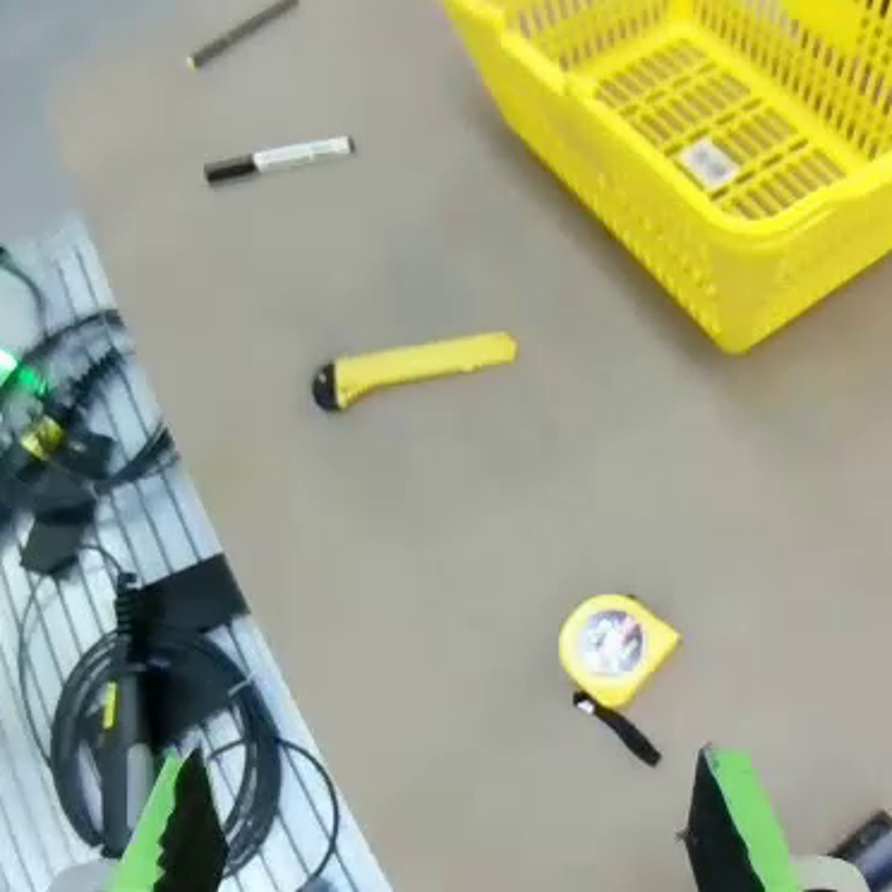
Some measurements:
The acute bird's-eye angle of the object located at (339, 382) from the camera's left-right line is 12°.
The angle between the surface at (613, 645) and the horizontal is 2°.
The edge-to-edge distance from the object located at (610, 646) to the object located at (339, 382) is 18 centimetres.
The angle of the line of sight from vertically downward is 27°.
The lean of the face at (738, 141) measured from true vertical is 88°.
